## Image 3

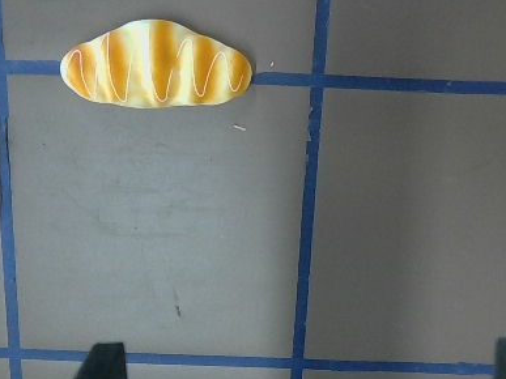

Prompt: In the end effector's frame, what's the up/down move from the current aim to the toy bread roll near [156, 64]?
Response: up by 7.9 cm

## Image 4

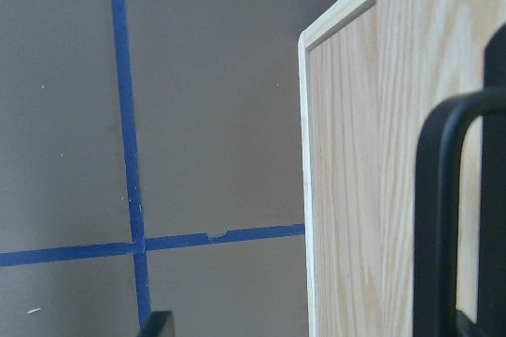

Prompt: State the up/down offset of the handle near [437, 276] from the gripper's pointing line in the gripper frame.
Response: up by 2.7 cm

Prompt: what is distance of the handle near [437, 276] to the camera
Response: 12.8 cm

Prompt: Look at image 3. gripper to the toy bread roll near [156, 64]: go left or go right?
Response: left

